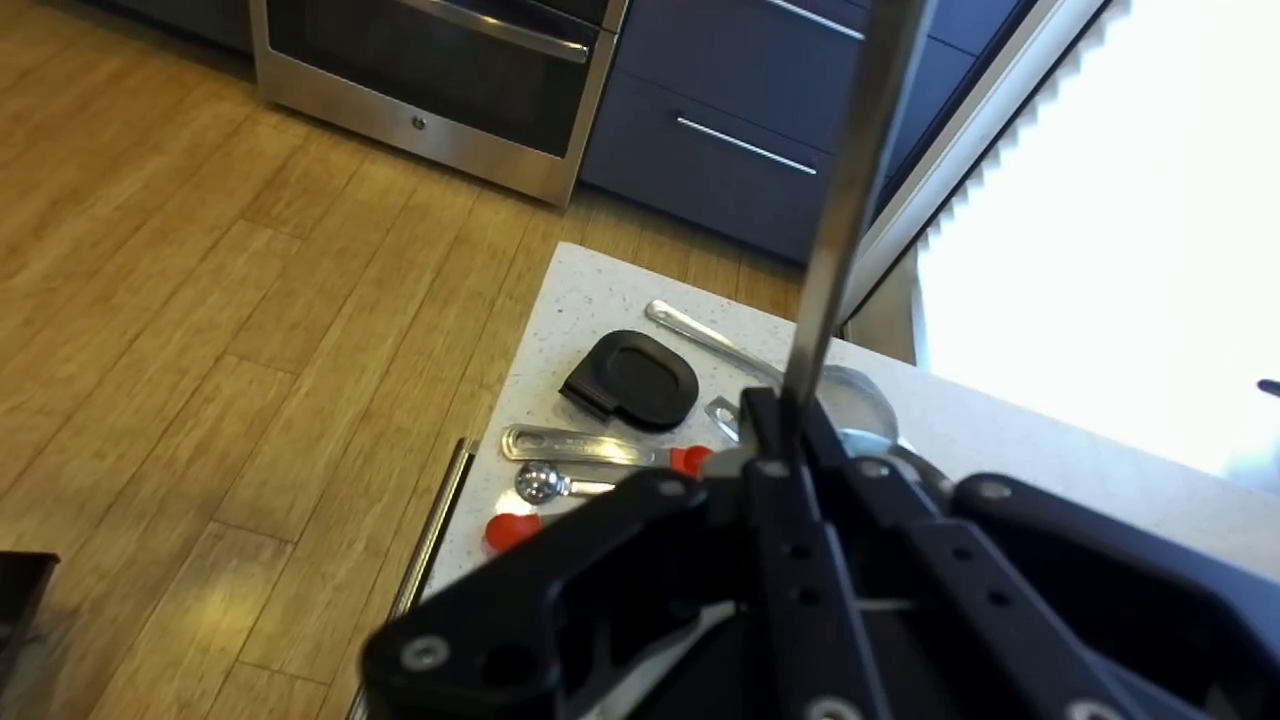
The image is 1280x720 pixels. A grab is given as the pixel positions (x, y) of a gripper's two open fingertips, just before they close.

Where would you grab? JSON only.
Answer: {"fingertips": [[563, 355], [705, 427]]}

